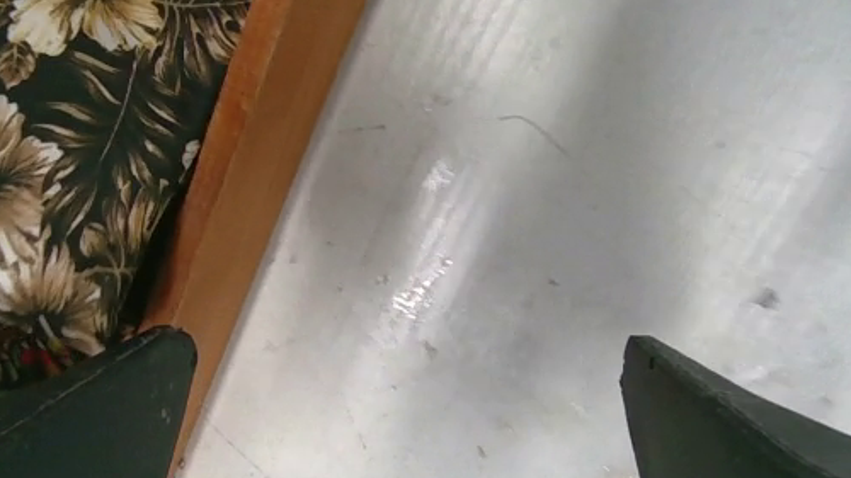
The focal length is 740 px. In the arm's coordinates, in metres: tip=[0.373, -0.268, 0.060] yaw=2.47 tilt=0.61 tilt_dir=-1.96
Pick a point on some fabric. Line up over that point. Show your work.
Fabric: pixel (9, 34)
Where the gripper would land: (444, 277)
Error right in the picture: about -0.067 m
Error up in the picture: about 0.060 m
Picture right, in the arm's axes = (cos(yaw), sin(yaw)) = (cos(2.47), sin(2.47)) = (-0.783, 0.622)
Picture up, in the arm's axes = (-sin(yaw), cos(yaw)) = (-0.622, -0.783)
Move = error right * picture right + error up * picture up = -0.067 * (-0.783, 0.622) + 0.060 * (-0.622, -0.783) = (0.015, -0.089) m
Target = tip + move = (0.373, -0.268) + (0.015, -0.089) = (0.388, -0.357) m
Length of the move = sqrt(0.015^2 + (-0.089)^2) = 0.090 m
Already lined up (within 0.02 m)? 0.090 >= 0.02, so no
